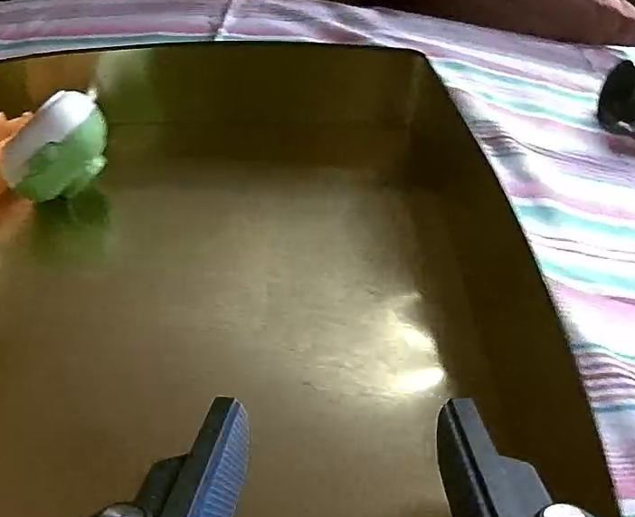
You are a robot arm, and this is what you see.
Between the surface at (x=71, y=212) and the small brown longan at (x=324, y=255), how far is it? I can't spot any small brown longan.
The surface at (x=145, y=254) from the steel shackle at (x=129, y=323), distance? This image doesn't seem to have a steel shackle in it.
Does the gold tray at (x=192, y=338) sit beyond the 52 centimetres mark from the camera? Nope.
